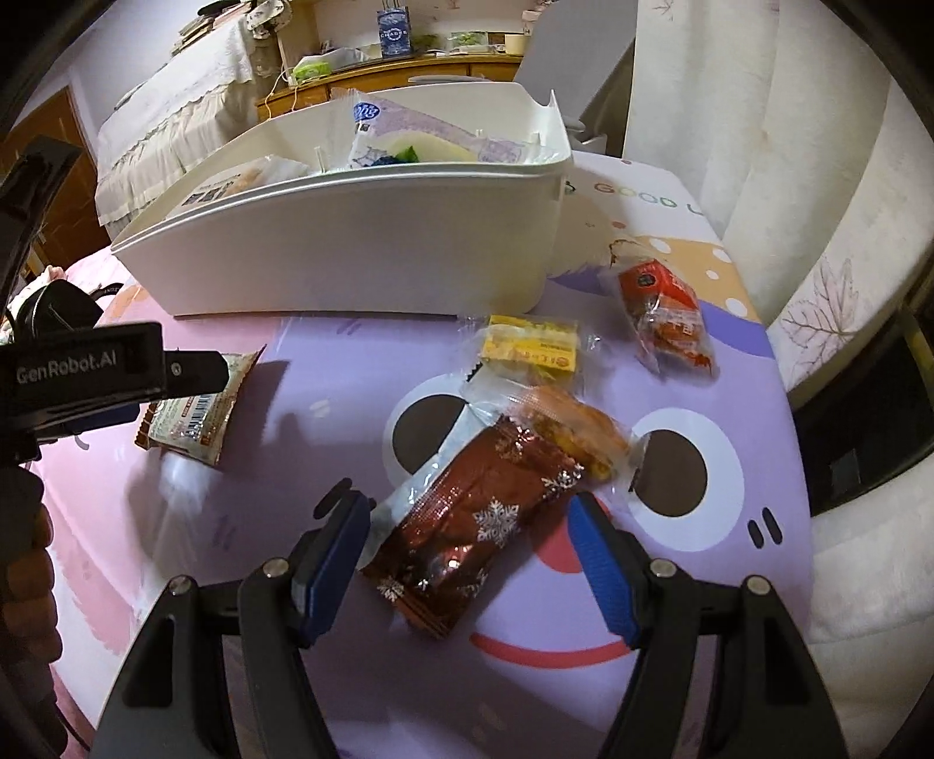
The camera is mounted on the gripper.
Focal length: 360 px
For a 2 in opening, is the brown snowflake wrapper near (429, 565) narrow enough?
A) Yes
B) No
A
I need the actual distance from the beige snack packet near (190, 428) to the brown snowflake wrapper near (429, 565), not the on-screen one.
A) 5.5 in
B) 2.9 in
A
